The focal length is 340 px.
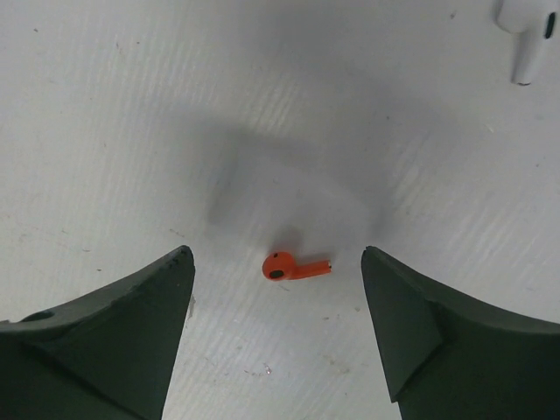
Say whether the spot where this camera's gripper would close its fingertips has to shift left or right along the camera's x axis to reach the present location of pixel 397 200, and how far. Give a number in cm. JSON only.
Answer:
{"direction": "right", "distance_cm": 5.3}

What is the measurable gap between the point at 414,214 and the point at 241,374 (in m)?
0.129

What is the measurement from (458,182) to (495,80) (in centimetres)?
4.2

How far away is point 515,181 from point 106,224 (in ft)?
0.622

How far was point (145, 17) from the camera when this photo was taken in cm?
13.6

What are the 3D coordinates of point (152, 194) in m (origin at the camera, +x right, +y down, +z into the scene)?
(-0.061, -0.008, 0.161)

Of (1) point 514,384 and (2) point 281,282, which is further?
(2) point 281,282

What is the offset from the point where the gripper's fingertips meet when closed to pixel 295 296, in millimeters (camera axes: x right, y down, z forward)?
(8, 25, 22)

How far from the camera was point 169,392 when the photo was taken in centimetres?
20.2

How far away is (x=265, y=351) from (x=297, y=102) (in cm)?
13.0

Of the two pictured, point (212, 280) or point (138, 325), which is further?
point (212, 280)

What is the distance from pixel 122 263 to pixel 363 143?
0.133 m

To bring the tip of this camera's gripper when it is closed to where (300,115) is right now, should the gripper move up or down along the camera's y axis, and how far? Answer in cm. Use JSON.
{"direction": "up", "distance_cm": 5.8}

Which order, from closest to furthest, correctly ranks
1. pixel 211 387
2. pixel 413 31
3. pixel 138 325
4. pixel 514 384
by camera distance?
pixel 514 384
pixel 138 325
pixel 413 31
pixel 211 387

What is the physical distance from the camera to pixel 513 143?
138 millimetres

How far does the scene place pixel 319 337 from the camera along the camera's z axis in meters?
0.178

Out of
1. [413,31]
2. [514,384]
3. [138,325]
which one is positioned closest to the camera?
[514,384]

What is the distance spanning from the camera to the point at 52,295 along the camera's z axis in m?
0.186

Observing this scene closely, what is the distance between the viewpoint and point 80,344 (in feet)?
0.211

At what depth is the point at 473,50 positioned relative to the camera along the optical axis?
0.129 meters

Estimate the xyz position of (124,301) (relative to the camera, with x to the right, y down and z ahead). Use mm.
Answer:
(-39, 22, 85)

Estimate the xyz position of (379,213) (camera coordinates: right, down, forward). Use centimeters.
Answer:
(4.4, 0.1, 15.4)

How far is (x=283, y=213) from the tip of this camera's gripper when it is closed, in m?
0.019

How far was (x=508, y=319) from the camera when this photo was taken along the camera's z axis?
0.070m

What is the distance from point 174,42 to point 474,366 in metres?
0.148

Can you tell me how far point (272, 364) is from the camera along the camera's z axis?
0.187 meters
